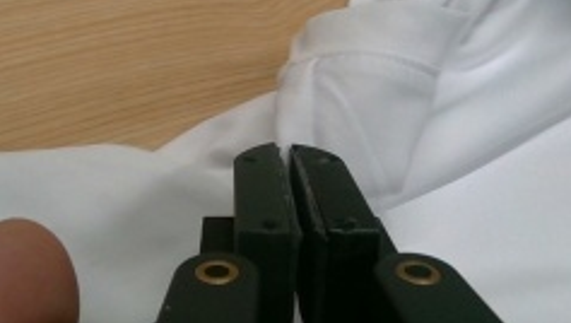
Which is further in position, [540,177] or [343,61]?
[540,177]

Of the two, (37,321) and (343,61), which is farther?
(343,61)

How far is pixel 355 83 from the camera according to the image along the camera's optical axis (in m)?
0.130

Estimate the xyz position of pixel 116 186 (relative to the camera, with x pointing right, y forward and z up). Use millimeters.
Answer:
(-37, 113, -6)

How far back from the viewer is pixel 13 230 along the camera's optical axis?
0.064 metres

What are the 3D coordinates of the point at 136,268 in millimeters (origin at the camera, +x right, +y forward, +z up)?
(-32, 108, -23)

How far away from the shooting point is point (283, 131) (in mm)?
120

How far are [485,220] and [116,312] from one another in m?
0.093

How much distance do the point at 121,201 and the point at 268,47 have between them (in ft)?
0.254

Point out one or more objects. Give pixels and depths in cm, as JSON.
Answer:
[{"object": "white cloth", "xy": [355, 95], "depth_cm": 12.9}]

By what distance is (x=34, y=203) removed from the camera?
0.108 m

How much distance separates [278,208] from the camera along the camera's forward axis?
0.269 feet

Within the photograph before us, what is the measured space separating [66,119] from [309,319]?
0.096 m

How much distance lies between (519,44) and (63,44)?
14.3cm

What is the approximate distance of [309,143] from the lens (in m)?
0.118

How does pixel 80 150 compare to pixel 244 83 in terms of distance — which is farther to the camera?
pixel 244 83

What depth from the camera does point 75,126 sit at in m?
0.140

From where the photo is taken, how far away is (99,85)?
14.9 centimetres
